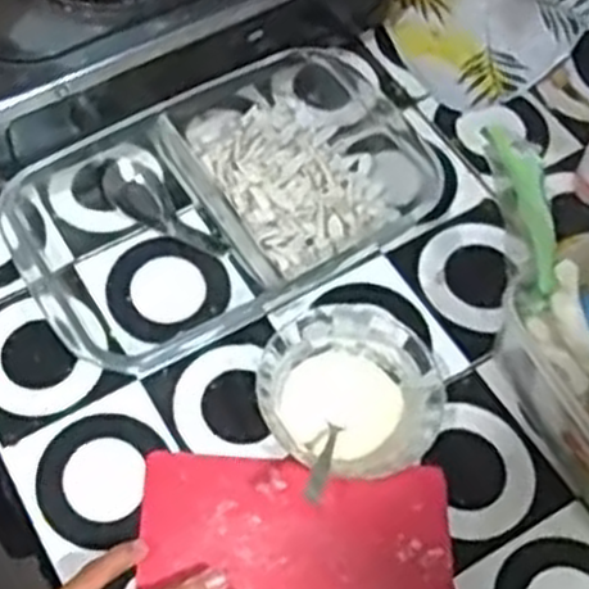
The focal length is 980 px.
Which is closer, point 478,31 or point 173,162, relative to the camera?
point 173,162

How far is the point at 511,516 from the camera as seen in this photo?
634mm

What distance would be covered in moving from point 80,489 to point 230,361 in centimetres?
12.8

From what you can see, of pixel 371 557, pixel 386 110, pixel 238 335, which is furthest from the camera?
pixel 386 110

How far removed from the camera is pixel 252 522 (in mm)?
614

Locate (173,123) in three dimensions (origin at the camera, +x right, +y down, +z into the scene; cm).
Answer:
(-9.0, -12.9, 72.9)

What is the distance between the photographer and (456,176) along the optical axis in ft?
2.470

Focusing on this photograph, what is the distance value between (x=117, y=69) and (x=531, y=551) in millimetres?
399

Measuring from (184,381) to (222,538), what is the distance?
0.344ft

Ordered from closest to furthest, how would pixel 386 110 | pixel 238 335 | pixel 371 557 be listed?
pixel 371 557
pixel 238 335
pixel 386 110

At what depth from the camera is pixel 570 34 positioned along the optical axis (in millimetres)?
782

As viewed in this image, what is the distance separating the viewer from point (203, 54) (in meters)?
0.707

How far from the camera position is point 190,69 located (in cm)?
70.8

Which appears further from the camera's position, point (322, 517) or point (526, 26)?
point (526, 26)

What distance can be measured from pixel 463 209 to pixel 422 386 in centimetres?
16.9

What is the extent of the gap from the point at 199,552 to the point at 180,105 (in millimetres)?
321

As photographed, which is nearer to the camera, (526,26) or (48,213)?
(48,213)

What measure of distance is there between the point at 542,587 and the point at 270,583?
15.9 cm

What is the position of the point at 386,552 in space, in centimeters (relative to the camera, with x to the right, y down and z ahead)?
(5.3, 15.2, 61.1)

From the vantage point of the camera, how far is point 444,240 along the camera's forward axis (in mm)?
736

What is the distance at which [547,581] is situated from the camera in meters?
0.619

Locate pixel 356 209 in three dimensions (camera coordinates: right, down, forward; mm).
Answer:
(44, -62, 717)

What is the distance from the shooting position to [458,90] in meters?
0.805
